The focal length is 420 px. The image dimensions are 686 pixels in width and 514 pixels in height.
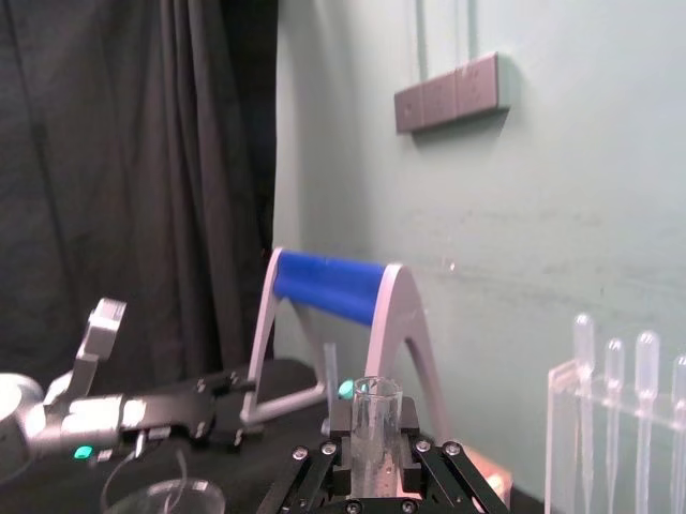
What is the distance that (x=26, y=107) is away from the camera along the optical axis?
106.2 centimetres

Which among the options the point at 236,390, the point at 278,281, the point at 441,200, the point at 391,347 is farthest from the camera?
the point at 441,200

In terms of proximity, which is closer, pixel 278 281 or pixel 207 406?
pixel 207 406

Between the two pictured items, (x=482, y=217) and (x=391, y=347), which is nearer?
(x=391, y=347)

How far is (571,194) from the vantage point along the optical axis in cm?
65.9

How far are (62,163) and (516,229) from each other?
1133 mm

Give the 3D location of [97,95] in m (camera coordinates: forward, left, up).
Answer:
(1.118, 0.669, 0.450)

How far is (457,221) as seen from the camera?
2.815 ft

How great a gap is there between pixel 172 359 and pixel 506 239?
969 millimetres

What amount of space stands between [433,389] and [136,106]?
1.118 m

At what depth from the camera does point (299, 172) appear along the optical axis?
54.25 inches

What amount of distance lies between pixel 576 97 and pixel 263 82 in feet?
2.995

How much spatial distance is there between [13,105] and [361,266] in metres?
1.094

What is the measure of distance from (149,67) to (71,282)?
2.058 ft

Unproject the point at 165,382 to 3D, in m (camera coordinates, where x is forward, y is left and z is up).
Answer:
(1.227, 0.531, -0.348)

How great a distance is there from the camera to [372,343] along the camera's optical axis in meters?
0.449

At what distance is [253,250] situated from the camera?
1.062 metres

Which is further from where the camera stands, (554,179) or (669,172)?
(554,179)

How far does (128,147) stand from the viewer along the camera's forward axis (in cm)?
116.4

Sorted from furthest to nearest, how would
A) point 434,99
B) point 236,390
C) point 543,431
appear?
1. point 434,99
2. point 543,431
3. point 236,390

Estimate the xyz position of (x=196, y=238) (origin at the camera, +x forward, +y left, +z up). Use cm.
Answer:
(110.0, 39.3, 6.7)

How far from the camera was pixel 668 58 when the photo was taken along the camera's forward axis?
21.15 inches

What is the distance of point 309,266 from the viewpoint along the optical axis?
59.6cm
